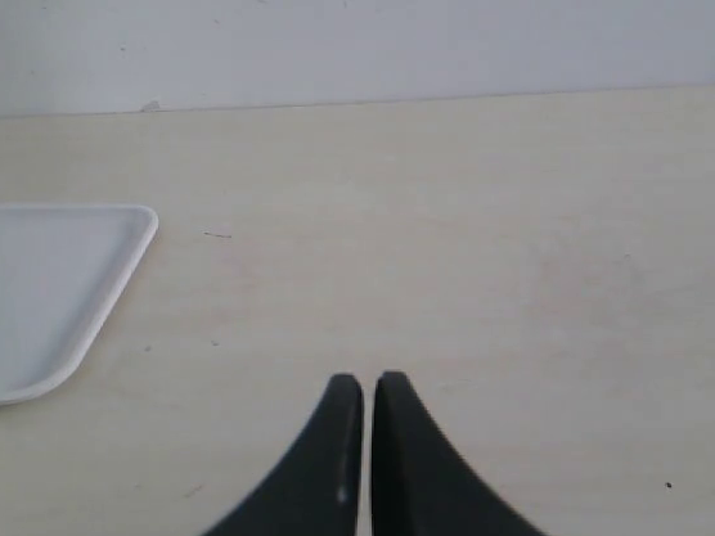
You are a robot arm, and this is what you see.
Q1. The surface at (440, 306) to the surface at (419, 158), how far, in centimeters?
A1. 20.6 cm

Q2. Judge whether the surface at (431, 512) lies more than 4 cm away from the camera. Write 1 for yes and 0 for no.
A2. 1

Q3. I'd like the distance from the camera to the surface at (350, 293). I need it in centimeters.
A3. 41.8 cm

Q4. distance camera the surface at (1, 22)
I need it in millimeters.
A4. 631 mm

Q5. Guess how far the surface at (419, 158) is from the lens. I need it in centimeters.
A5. 56.7 cm

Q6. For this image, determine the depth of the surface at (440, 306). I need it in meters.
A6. 0.402 m

